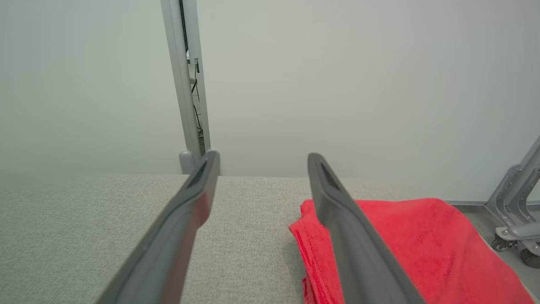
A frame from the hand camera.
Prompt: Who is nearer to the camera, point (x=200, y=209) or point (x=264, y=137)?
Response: point (x=200, y=209)

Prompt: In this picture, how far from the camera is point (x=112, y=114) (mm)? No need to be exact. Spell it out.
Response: five hundred ninety-nine millimetres

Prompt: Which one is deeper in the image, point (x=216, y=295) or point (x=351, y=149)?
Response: point (x=351, y=149)

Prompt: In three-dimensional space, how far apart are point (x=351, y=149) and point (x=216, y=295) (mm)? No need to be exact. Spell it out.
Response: five hundred sixty-nine millimetres

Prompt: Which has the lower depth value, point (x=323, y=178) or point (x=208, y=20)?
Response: point (x=323, y=178)

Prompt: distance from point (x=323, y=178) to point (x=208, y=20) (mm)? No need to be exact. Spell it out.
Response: five hundred forty-six millimetres

